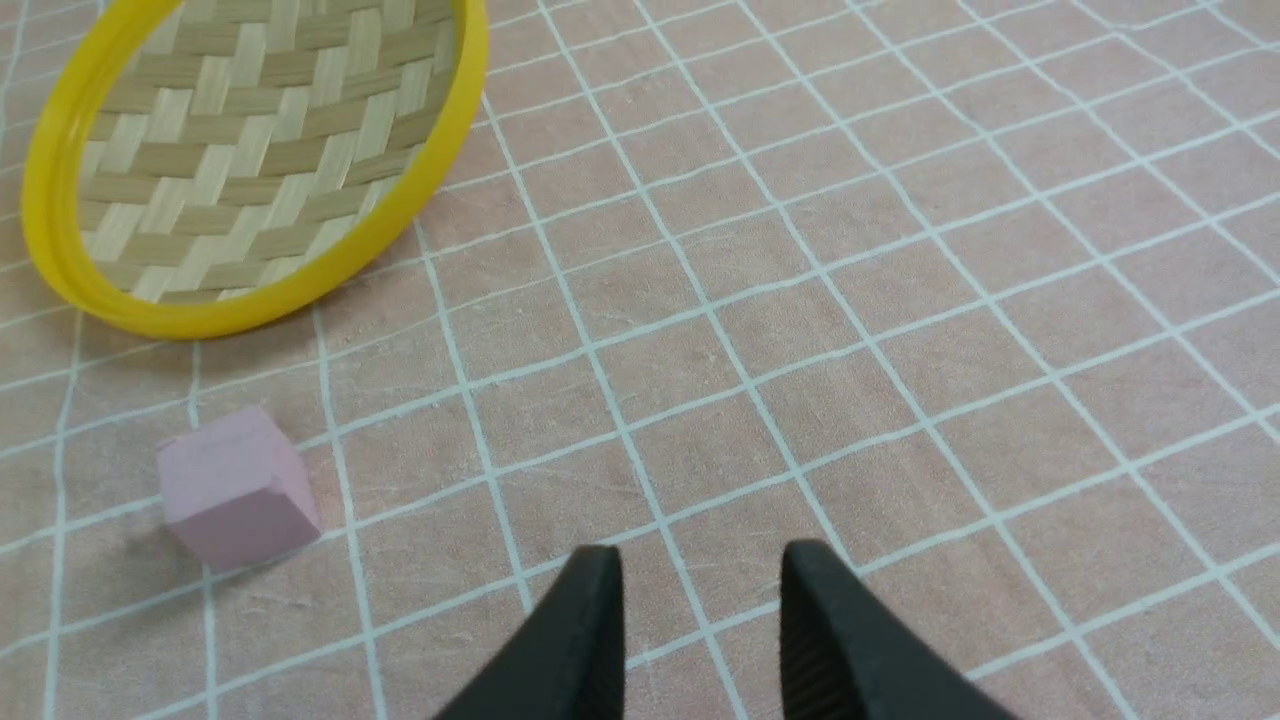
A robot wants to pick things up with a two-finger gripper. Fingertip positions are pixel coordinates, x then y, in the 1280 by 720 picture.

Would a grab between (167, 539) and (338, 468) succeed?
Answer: Yes

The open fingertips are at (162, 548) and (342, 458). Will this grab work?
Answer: Yes

